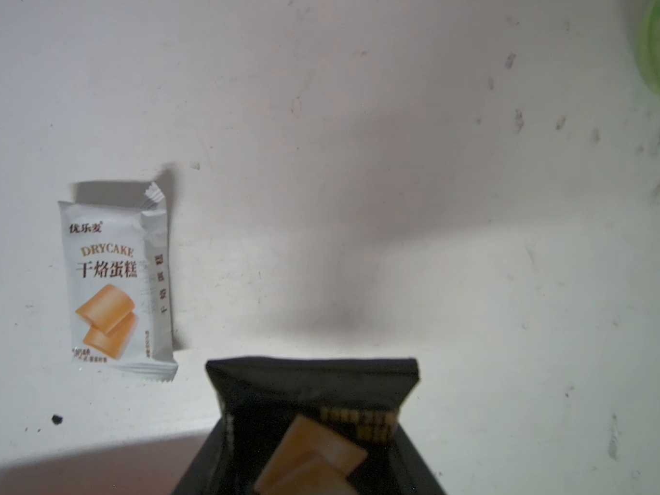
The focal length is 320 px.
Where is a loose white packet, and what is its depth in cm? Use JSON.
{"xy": [117, 282], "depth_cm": 15.2}
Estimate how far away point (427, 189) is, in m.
0.15
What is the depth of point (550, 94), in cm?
14.3
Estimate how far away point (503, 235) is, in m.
0.15
